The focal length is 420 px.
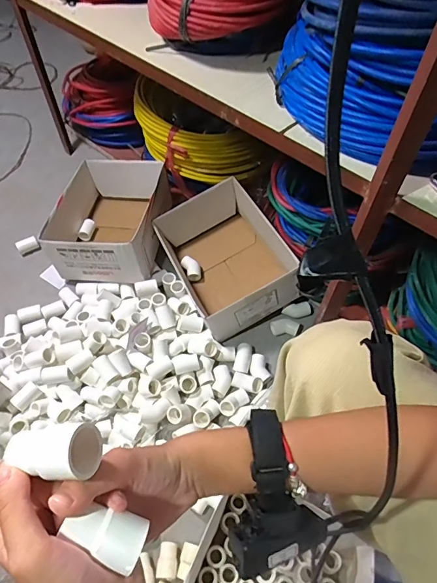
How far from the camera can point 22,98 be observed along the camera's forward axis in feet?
4.761

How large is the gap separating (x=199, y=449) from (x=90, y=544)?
0.096 meters

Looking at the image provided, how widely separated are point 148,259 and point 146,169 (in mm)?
261

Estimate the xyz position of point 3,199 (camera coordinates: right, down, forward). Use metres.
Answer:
(-0.596, -0.256, 1.155)

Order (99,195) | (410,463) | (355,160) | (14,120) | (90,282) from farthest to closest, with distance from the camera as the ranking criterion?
(14,120), (99,195), (90,282), (355,160), (410,463)

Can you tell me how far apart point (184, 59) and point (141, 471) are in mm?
734

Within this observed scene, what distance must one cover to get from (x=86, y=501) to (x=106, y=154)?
1.184 metres

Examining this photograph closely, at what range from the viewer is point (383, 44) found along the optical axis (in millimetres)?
506

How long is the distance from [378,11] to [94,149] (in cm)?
99.1

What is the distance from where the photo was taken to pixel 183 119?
41.27 inches

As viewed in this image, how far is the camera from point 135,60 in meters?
0.769

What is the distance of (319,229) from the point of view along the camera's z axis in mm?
824

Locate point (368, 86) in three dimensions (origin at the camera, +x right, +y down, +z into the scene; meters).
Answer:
(0.202, -0.277, 0.562)

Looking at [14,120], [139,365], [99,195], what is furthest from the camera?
[14,120]

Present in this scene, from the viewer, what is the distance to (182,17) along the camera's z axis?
688 millimetres

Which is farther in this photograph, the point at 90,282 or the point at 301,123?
the point at 90,282

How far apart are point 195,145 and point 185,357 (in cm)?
51.9

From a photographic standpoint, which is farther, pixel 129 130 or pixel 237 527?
pixel 129 130

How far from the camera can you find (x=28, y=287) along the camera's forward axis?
0.986 meters

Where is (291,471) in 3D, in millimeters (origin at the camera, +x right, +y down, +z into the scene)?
(55, 135, 313)

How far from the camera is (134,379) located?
81.6 cm

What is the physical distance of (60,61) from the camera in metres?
1.543
